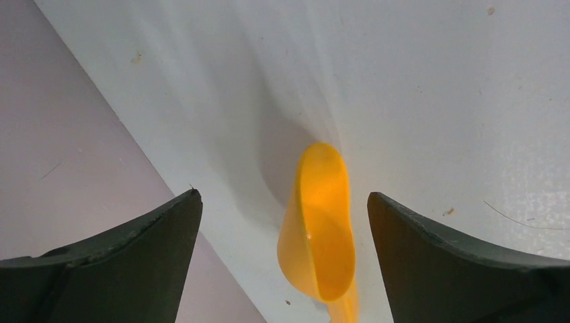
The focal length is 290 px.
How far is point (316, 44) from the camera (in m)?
0.146
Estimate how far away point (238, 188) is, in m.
0.222
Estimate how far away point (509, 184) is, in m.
0.163
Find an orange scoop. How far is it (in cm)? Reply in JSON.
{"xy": [305, 237], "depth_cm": 16.1}
